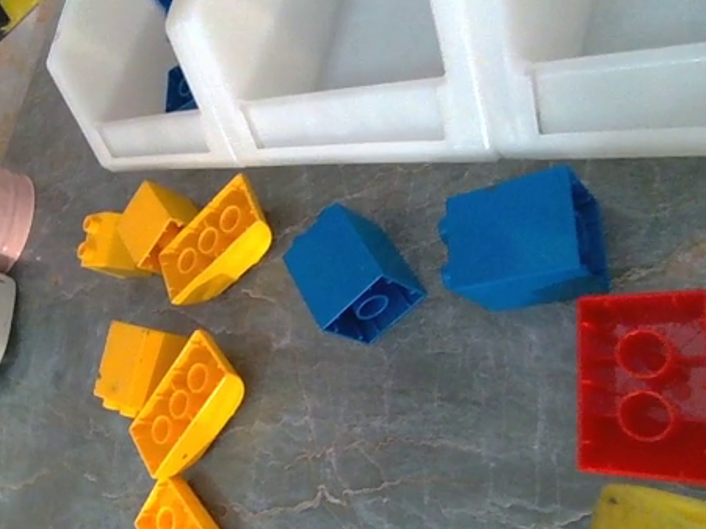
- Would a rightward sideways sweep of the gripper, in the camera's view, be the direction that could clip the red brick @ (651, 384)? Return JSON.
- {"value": "yes"}
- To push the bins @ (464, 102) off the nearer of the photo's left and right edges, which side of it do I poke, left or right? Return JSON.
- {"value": "left"}
